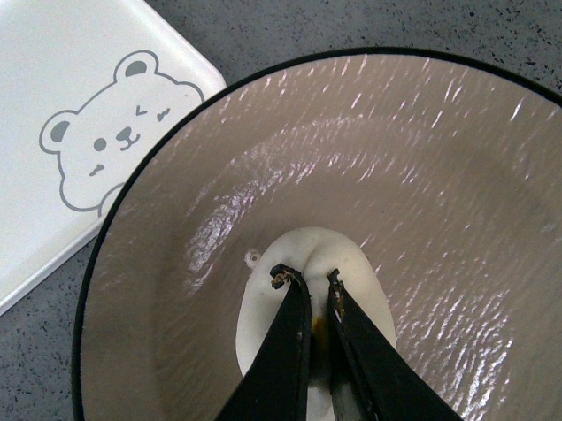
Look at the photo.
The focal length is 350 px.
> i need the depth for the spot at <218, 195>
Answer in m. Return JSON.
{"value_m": 0.159}
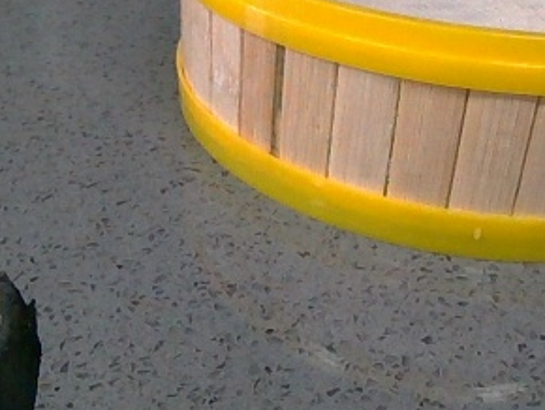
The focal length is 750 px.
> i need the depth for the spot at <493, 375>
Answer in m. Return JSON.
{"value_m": 0.180}
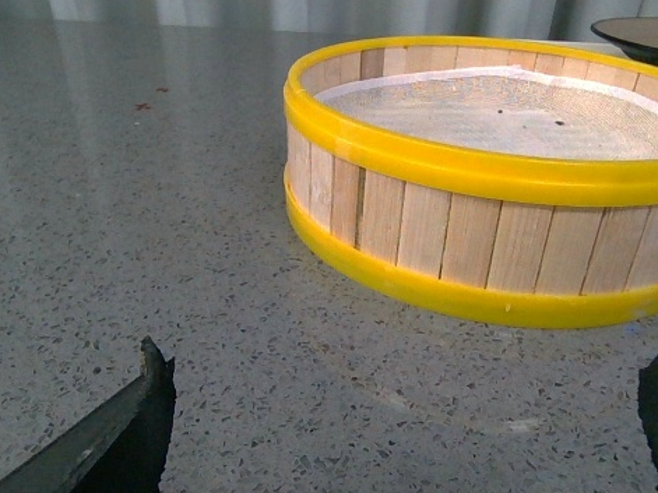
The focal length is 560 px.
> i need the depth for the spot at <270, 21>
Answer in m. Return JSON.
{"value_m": 0.739}
